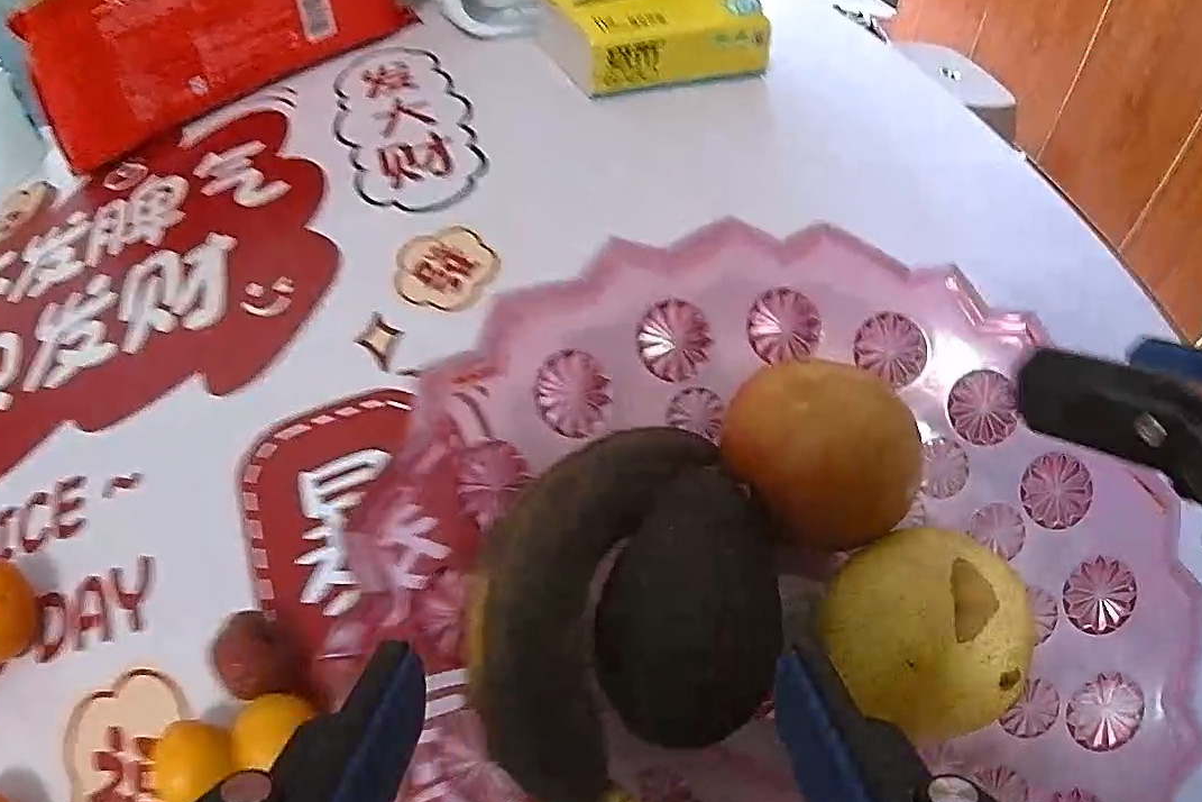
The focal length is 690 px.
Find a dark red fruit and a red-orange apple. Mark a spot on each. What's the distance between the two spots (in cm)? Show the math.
Dark red fruit: at (248, 657), depth ~ 20.8 cm
Red-orange apple: at (819, 459), depth ~ 19.4 cm
Offset in the image plane ~ 19.4 cm
Depth offset = 20.8 - 19.4 = 1.4 cm
Distance = sqrt(offset in the image plane**2 + depth offset**2) = sqrt(19.4**2 + 1.4**2) = 19.5 cm
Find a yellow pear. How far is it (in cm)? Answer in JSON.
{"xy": [926, 630], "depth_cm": 17.4}
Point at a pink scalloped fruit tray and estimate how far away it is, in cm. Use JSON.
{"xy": [1099, 597], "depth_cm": 19.6}
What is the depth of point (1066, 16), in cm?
111.7
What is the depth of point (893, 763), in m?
0.082
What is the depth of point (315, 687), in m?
0.225
